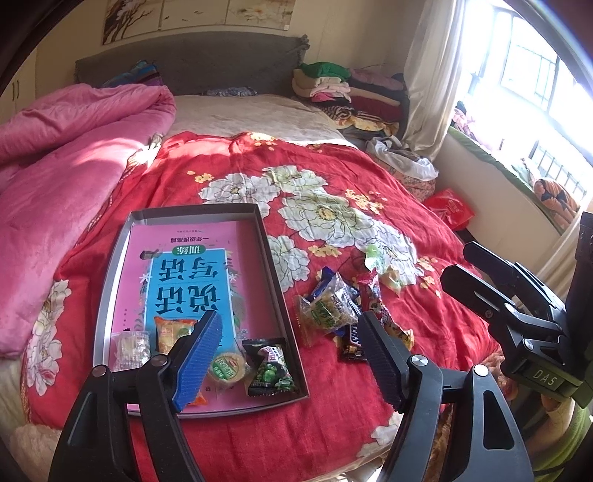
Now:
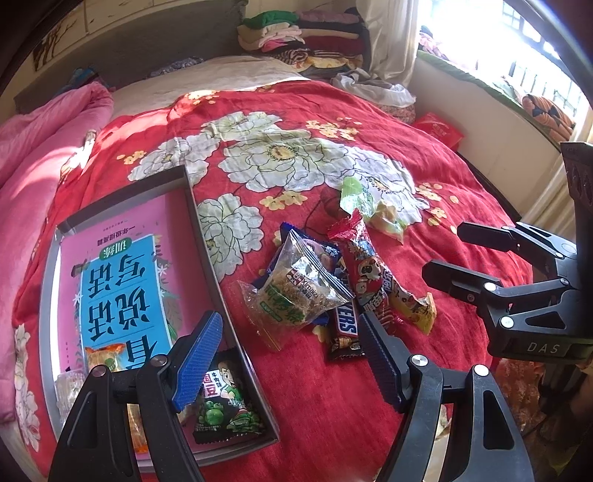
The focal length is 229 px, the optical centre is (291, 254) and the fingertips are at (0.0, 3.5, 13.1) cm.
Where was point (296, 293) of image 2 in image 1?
[333, 309]
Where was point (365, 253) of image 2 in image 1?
[375, 295]
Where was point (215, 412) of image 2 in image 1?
[270, 373]
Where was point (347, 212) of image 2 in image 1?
[367, 268]
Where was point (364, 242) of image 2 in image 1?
[376, 289]
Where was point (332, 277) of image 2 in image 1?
[354, 305]
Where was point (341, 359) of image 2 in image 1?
[348, 360]
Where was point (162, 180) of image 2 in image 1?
[234, 209]
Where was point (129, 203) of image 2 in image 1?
[203, 218]
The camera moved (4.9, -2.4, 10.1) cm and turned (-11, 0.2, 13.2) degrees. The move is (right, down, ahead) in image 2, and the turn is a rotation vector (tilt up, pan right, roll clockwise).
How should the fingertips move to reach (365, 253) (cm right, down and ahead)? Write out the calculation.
Match in image 1: (375, 295)
Lens distortion: too large to triangulate
Estimated depth ≈ 16.8 cm
Right of the camera ≈ 5.6 cm
Down from the camera ≈ 0.0 cm
Offset = (right, down, depth) - fingertips = (5.6, 0.0, 16.8) - (0.0, 3.5, 13.1) = (5.6, -3.5, 3.7) cm
Would the fingertips close on that exact spot? no
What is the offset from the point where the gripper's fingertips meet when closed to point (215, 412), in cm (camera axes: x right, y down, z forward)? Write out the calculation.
Match in image 1: (270, 373)
Lens distortion: too large to triangulate
Estimated depth ≈ 11.4 cm
Right of the camera ≈ -4.8 cm
Down from the camera ≈ 10.1 cm
Offset = (right, down, depth) - fingertips = (-4.8, 10.1, 11.4) - (0.0, 3.5, 13.1) = (-4.8, 6.6, -1.7) cm
Would the fingertips close on that exact spot? no
